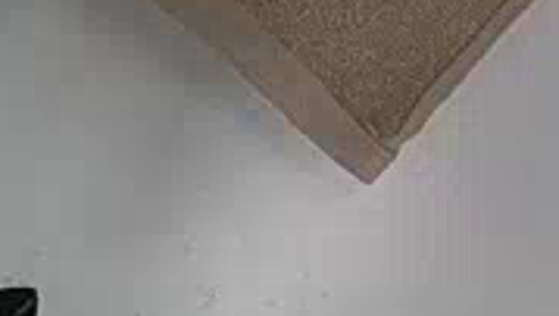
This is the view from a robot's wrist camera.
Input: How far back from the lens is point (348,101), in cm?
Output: 23.4 centimeters.
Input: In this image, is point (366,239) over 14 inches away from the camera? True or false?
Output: False.
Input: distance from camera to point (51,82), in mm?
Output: 217 millimeters.
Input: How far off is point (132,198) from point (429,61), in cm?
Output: 11.6 centimeters.
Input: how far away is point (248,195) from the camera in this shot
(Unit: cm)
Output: 25.6 centimeters.
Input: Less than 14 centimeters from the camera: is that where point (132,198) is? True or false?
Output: False.
